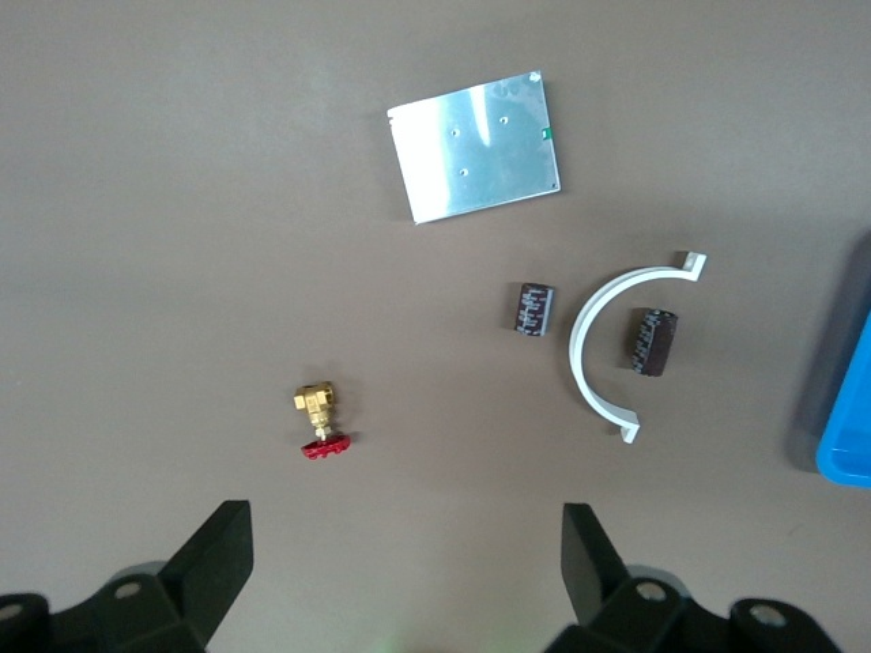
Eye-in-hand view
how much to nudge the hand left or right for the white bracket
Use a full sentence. Taken left-right from the claw, the white bracket is located 189 mm right.
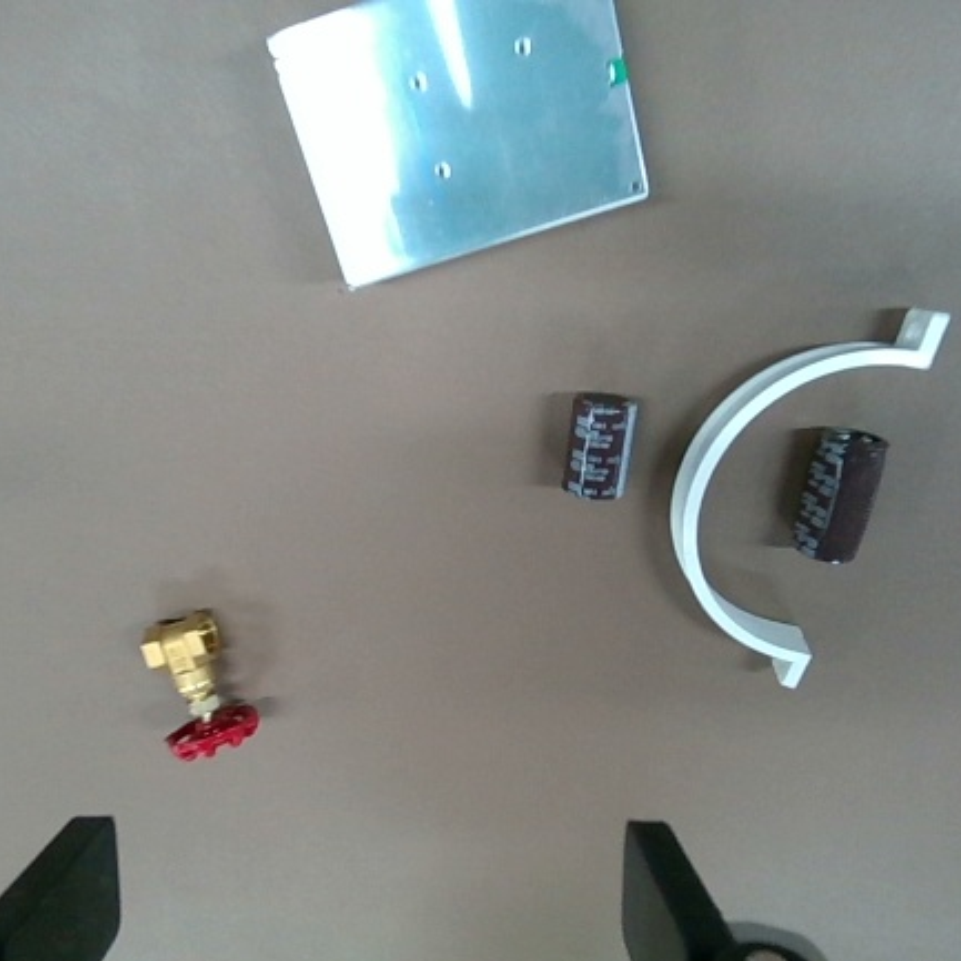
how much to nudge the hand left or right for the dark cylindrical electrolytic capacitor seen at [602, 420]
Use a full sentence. Taken left-right from the claw, the dark cylindrical electrolytic capacitor seen at [602, 420] is located 92 mm right.
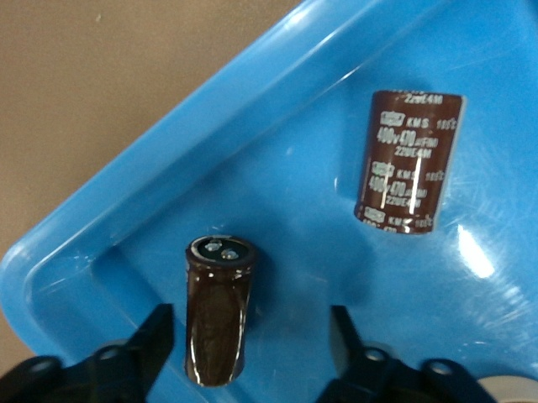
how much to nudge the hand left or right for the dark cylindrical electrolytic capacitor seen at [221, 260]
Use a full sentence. Taken left-right from the claw, the dark cylindrical electrolytic capacitor seen at [221, 260] is located 9 mm left.
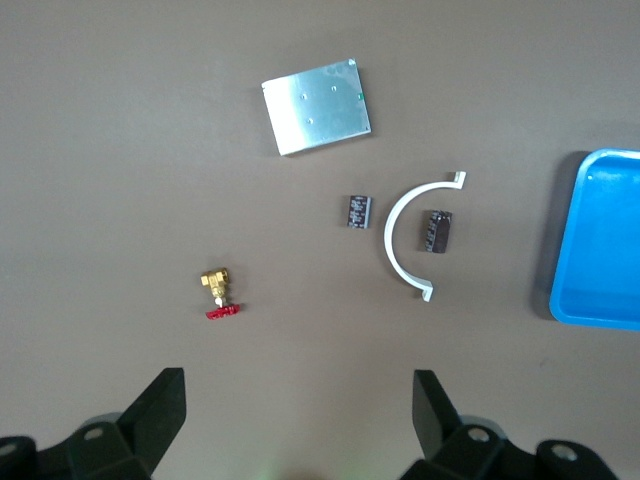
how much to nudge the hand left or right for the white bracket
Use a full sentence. Taken left-right from the claw, the white bracket is located 157 mm right.
